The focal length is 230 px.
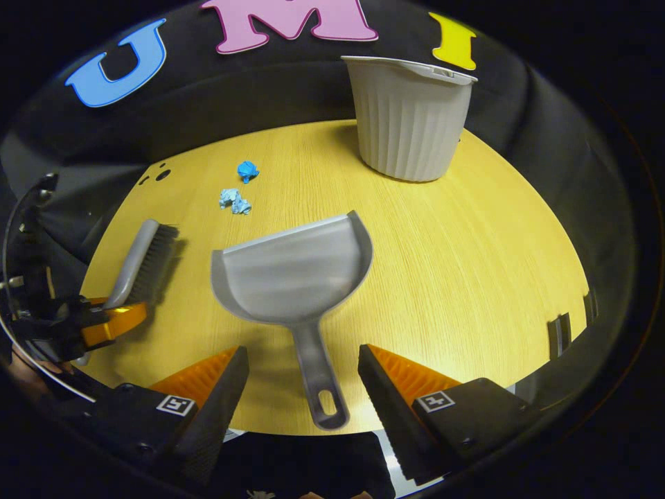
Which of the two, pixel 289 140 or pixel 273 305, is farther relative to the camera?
pixel 289 140

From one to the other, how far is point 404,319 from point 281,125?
57.1 cm

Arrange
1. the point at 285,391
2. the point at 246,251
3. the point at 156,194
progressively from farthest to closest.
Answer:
the point at 156,194
the point at 246,251
the point at 285,391

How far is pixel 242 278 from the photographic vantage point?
10.13 inches

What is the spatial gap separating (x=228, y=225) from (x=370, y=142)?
0.271m

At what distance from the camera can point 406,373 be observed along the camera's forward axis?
100 mm

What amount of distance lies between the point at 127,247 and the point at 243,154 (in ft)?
1.148

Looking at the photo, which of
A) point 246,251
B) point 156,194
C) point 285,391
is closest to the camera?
point 285,391

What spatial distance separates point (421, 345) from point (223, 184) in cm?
43.5

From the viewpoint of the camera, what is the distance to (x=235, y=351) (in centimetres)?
12.3

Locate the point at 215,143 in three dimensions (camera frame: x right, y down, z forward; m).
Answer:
(-0.316, -0.348, 0.492)

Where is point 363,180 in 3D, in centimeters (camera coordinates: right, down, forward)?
(5.4, -12.8, 34.9)

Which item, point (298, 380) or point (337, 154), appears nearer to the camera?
point (298, 380)

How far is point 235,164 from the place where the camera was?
16.08 inches

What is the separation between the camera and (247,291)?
247 mm

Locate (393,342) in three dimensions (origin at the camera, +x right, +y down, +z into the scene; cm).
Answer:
(6.6, 10.7, 20.6)

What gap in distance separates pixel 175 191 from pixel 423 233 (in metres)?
0.489

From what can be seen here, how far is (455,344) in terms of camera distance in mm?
195

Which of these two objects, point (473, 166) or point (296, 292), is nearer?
point (296, 292)

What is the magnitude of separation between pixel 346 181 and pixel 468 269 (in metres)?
0.241

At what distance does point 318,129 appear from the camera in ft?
1.552

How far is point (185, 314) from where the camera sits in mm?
231

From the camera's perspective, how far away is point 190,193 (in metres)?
0.368
